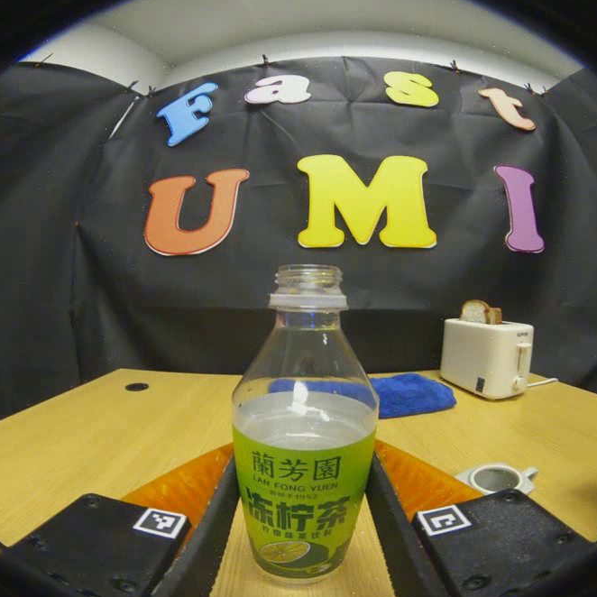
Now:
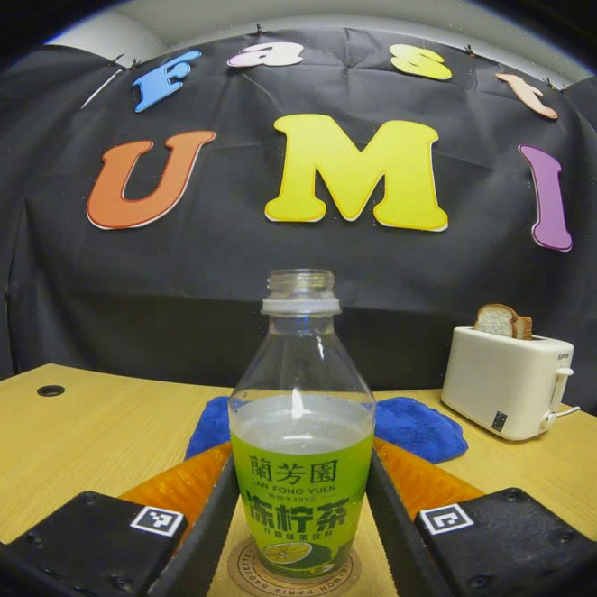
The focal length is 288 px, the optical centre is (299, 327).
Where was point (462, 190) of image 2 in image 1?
[448, 211]
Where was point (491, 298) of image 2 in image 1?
[472, 295]
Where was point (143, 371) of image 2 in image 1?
[209, 367]
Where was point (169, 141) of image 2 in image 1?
[209, 177]
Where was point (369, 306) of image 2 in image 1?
[380, 307]
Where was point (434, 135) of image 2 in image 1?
[424, 167]
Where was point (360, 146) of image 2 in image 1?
[366, 182]
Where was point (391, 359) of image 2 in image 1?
[400, 346]
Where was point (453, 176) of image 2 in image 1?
[440, 200]
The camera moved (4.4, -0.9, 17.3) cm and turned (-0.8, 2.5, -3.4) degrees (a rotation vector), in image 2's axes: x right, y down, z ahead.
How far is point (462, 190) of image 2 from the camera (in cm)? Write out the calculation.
Same point in image 1: (448, 211)
Lens distortion: too large to triangulate
Estimated depth ~ 44.8 cm
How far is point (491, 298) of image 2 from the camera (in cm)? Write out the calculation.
Same point in image 1: (472, 295)
Lens distortion: too large to triangulate
Estimated depth ~ 46.4 cm
